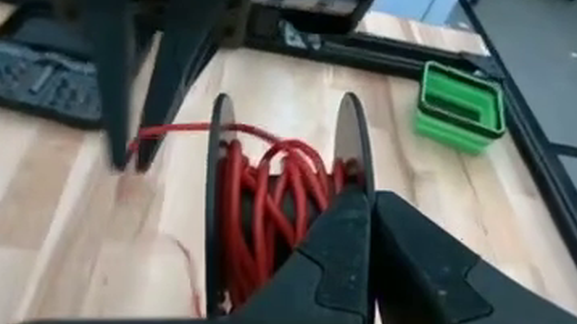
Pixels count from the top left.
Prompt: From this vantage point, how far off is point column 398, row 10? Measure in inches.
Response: 72.8

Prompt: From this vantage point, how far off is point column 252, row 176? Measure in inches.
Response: 4.6

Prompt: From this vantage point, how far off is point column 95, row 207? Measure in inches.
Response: 19.0

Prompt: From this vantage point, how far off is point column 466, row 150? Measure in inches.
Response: 26.1

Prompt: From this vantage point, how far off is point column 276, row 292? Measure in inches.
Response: 2.6

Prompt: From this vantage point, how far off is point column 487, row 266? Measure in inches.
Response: 2.8

